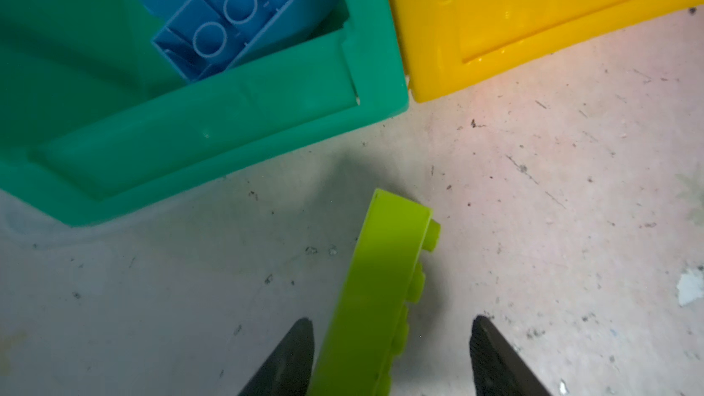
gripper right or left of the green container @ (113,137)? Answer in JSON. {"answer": "right"}
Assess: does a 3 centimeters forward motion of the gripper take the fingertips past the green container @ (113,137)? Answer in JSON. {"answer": true}
